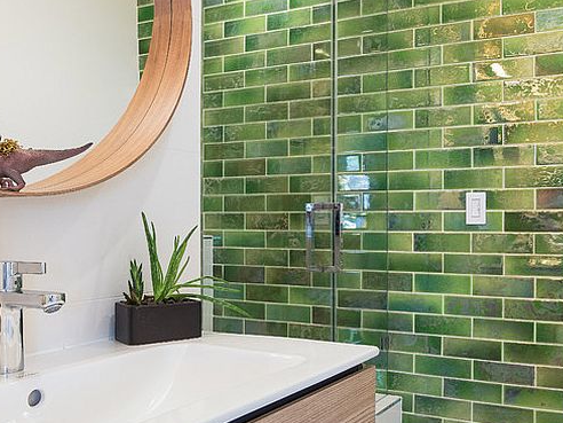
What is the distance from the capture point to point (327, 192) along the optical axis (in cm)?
240

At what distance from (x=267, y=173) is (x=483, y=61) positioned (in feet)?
3.38

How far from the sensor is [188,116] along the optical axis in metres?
1.71

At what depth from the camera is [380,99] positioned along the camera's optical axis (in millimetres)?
2680

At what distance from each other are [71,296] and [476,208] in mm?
1615

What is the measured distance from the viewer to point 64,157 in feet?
4.56

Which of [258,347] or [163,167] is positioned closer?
[258,347]

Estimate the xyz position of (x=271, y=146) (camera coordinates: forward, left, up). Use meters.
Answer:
(2.13, 0.03, 0.21)

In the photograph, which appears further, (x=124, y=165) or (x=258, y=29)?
(x=258, y=29)

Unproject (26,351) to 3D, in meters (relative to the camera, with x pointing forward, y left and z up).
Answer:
(1.34, 0.49, -0.27)

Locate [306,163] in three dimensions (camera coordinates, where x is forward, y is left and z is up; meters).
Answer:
(2.28, -0.09, 0.17)

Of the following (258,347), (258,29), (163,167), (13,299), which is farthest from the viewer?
(258,29)

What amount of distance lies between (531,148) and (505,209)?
0.25m

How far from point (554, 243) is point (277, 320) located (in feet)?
3.52

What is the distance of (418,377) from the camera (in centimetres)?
263

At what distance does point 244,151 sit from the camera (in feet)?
6.62

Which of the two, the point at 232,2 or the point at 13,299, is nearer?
the point at 13,299

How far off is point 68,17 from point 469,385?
76.6 inches

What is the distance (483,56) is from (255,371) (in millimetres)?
1716

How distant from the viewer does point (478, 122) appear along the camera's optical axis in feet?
8.16

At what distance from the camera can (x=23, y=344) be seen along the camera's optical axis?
4.04ft

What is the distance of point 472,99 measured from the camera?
251cm

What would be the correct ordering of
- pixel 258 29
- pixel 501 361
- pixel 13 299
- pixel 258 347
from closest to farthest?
pixel 13 299 → pixel 258 347 → pixel 258 29 → pixel 501 361
